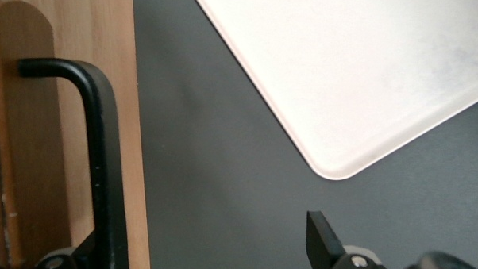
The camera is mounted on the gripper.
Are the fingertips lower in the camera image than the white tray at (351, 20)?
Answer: Yes.
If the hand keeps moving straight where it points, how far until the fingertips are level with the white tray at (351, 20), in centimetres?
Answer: 21.6 cm from the fingertips.
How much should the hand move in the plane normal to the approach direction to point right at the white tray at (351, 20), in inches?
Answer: Move 5.7 in right and 5.2 in up.
